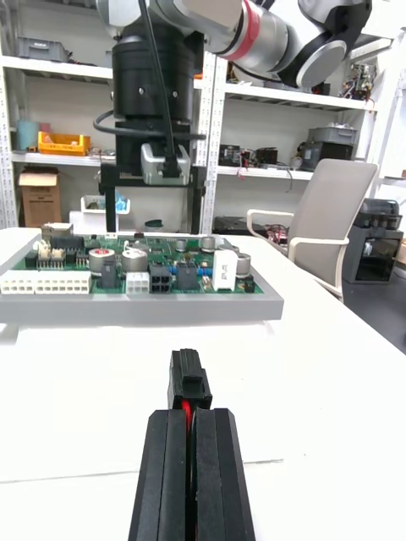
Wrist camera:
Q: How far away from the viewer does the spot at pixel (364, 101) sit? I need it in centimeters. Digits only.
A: 260.2
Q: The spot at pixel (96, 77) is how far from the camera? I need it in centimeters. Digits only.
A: 217.4
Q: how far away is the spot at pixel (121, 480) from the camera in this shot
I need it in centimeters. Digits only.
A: 24.7
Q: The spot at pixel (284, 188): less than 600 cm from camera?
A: Yes
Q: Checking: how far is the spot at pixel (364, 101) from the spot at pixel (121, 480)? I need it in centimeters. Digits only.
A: 310.3
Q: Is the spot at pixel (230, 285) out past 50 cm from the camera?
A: No
